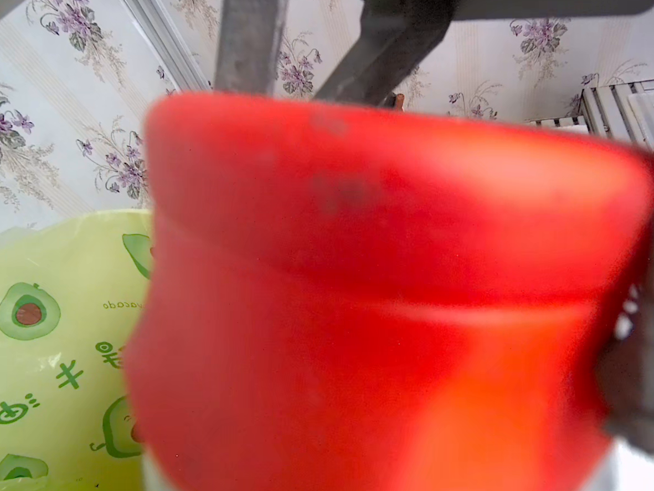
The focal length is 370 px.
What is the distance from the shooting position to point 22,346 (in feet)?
0.993

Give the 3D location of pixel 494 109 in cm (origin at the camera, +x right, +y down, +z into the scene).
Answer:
(32.5, -24.4, 69.0)

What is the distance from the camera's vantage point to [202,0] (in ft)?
2.232

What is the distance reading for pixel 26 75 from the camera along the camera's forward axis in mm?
551

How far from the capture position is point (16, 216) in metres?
0.534

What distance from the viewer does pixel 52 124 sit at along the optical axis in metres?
0.579

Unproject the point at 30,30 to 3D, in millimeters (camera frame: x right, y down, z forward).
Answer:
(-388, -267, 558)

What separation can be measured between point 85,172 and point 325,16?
44.7cm

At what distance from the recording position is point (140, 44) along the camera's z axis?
0.710 m

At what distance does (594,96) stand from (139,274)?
0.729 m

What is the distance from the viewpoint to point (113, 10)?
0.665 meters

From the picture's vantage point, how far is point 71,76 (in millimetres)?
605

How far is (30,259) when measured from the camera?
11.19 inches

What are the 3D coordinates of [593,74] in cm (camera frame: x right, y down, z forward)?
(46.2, -27.7, 60.1)
